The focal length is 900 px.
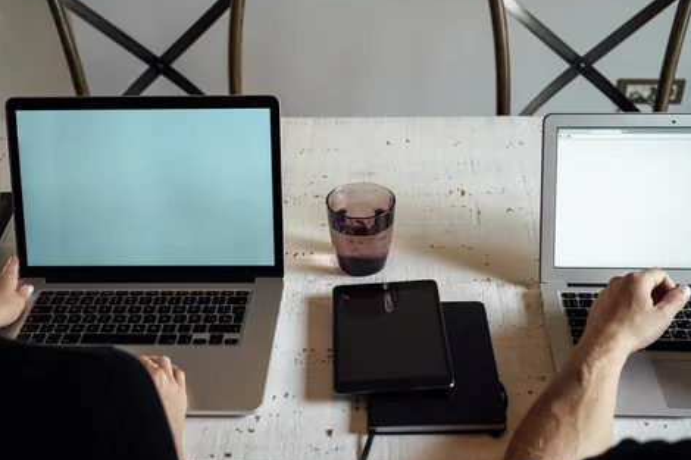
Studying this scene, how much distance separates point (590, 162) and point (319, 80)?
1536mm

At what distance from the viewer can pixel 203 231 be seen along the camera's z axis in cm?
119

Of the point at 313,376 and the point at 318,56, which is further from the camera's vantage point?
the point at 318,56

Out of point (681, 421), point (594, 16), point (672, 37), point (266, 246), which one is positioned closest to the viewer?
point (681, 421)

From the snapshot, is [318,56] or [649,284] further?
[318,56]

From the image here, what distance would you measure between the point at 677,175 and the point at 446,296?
0.34m

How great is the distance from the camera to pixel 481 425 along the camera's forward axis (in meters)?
0.98

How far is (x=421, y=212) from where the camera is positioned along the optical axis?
4.51 ft

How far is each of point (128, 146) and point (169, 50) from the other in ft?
2.12

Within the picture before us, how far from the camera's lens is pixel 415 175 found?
1460mm

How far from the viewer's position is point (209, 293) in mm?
1180

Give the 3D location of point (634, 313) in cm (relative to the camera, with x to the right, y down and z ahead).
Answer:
(34, 10, 104)

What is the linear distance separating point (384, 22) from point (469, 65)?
0.89ft

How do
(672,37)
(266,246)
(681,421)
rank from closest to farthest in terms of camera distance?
(681,421) → (266,246) → (672,37)

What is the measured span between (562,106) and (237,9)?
1.21m

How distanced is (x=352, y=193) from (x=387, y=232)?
11 centimetres

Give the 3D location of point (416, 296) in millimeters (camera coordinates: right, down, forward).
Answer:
(92, 85, 1154)

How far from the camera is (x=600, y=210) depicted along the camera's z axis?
3.85ft

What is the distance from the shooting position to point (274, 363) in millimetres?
1096

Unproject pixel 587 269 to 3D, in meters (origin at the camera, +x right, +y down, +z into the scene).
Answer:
(0.32, 0.05, 1.17)

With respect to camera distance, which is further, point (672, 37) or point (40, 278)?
point (672, 37)

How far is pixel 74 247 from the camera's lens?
3.94 ft

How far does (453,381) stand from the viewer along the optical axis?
1025 mm
